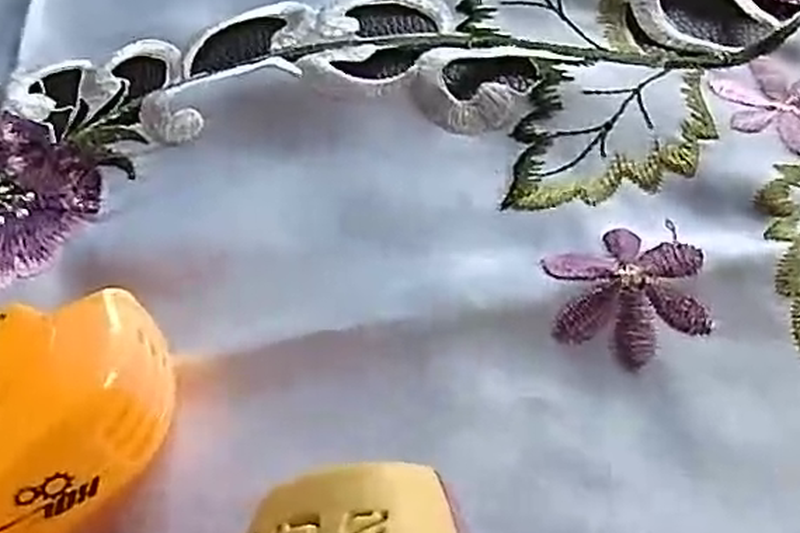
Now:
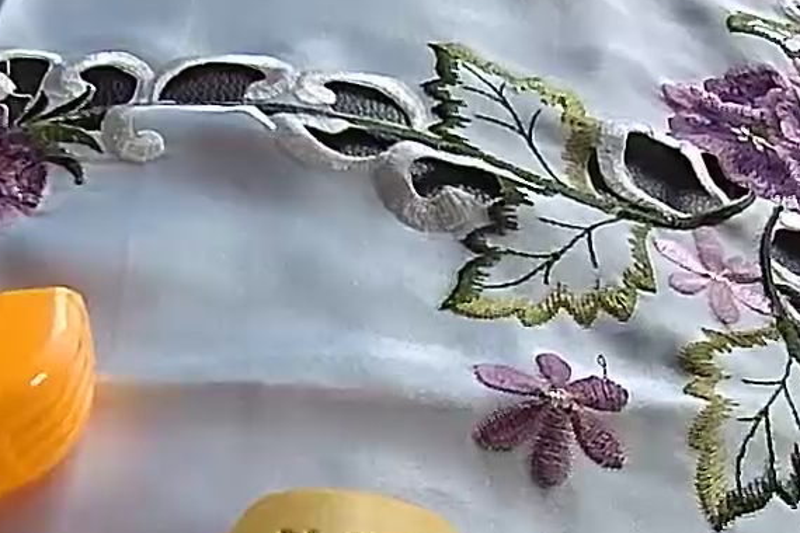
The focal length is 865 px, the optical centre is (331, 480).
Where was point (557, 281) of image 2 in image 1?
[614, 151]
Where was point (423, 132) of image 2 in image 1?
[451, 34]
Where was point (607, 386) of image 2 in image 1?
[678, 250]
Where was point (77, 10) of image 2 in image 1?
[96, 10]
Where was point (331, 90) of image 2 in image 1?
[354, 17]
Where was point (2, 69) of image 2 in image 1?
[37, 90]
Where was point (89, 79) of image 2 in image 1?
[121, 74]
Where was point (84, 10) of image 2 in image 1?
[103, 8]
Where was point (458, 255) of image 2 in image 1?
[510, 151]
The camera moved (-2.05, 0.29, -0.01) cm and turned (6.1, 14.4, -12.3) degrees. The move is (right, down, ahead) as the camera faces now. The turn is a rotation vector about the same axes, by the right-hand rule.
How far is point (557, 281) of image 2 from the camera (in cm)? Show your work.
Same point in image 1: (614, 151)
Lens distortion: too large to triangulate
Depth by eye ~ 16.7 cm
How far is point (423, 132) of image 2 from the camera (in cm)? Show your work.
Same point in image 1: (451, 34)
Lens distortion: too large to triangulate
Depth by eye ~ 18.7 cm
